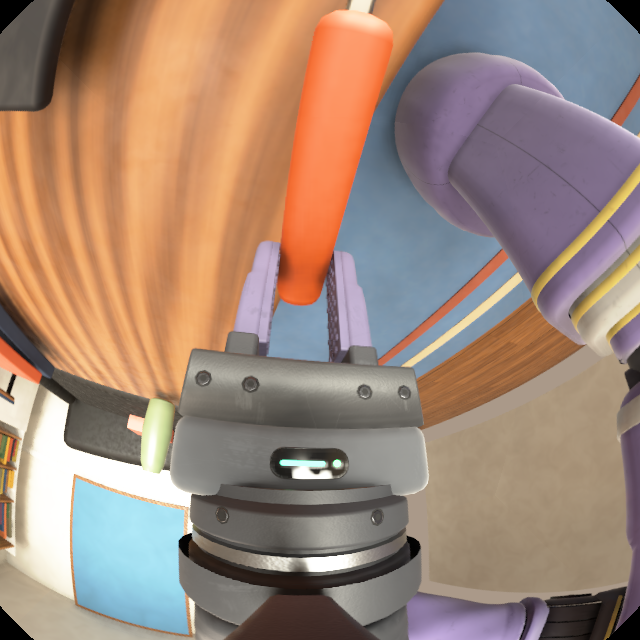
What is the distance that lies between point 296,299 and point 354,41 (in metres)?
0.115

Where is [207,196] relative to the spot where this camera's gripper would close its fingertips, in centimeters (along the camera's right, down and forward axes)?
(-7.6, -6.1, 3.8)

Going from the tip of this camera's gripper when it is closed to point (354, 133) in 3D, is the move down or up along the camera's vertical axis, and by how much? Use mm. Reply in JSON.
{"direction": "up", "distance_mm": 29}

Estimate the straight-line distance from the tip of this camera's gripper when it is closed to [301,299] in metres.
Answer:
0.021

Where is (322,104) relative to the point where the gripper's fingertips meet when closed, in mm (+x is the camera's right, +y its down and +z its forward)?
(8, -34, -67)

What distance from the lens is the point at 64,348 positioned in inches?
14.47

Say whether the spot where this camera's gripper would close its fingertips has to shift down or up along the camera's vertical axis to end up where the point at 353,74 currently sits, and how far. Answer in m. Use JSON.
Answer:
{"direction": "up", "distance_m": 0.040}

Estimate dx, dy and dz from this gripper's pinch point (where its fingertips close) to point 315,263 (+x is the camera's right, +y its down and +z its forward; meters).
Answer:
(0.006, 0.006, -0.013)

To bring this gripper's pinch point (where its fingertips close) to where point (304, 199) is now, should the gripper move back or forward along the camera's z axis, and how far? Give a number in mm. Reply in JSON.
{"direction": "back", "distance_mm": 39}

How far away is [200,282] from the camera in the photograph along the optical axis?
0.784 feet

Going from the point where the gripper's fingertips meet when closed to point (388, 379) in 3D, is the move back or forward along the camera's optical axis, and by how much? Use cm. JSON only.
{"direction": "back", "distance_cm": 5.2}

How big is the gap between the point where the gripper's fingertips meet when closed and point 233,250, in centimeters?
11.0

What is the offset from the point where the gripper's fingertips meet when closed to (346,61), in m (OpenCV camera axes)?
(0.015, -0.042, -0.080)

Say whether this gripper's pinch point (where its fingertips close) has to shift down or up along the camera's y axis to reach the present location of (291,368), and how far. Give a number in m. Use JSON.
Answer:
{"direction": "down", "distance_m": 0.044}

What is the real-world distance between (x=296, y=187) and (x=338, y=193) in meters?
0.015

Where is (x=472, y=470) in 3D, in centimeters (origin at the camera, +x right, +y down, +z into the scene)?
(265.3, 261.8, 342.2)

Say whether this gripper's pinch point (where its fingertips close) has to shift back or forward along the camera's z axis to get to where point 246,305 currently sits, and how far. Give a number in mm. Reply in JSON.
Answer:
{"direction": "back", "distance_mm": 35}

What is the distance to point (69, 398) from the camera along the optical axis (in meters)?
1.537

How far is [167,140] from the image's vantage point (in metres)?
0.124

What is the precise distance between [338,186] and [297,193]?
15 mm
